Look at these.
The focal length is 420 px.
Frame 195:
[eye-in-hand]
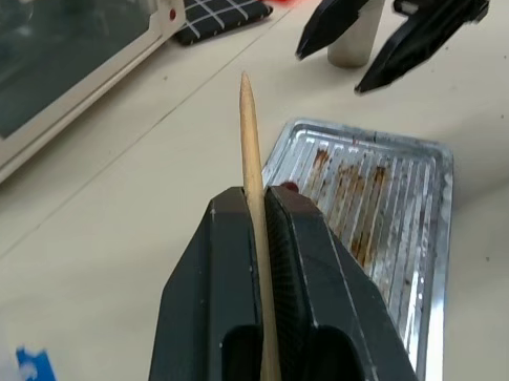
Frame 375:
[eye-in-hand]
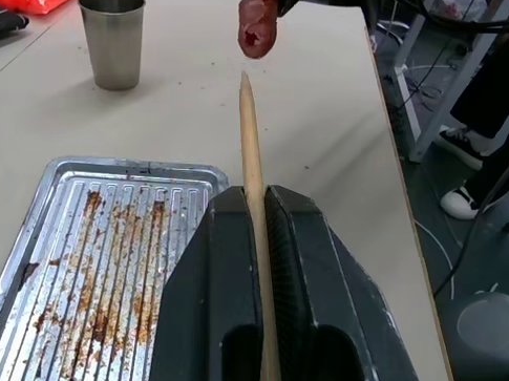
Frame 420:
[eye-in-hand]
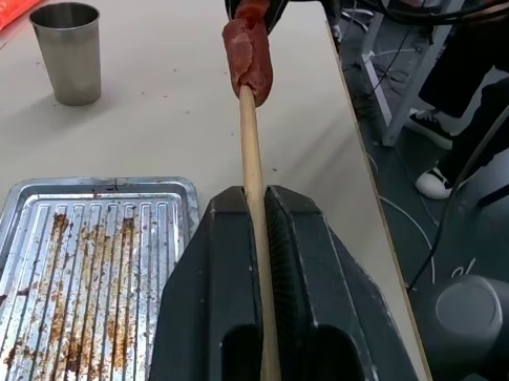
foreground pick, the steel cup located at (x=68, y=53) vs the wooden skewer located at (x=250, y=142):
wooden skewer
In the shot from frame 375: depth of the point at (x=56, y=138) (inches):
13.5
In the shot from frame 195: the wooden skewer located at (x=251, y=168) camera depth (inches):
4.1
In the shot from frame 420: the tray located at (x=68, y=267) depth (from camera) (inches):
10.2
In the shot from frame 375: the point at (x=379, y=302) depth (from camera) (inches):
2.6
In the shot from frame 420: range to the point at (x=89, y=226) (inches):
11.2
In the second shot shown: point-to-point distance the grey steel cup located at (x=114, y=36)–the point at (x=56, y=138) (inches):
4.4
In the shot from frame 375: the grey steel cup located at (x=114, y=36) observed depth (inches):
14.8
